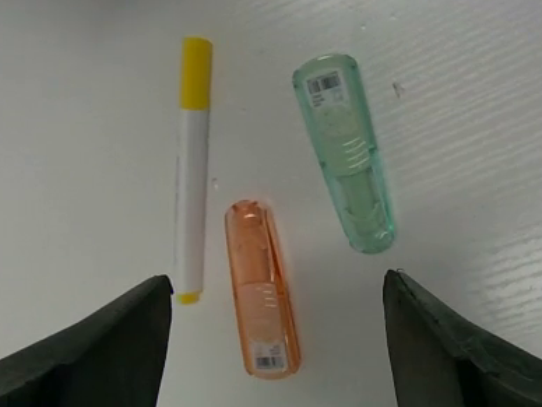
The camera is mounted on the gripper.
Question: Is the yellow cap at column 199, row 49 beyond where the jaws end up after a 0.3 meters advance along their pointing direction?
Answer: Nope

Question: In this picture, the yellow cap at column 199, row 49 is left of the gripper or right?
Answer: Left

